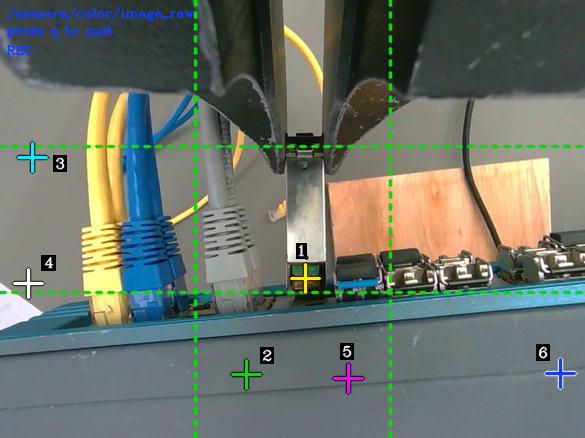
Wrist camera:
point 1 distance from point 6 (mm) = 74
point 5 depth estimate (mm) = 93
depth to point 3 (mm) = 401
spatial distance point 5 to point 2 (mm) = 27
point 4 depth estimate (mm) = 420
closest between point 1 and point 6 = point 6
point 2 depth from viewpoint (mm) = 97
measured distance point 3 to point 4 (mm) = 150
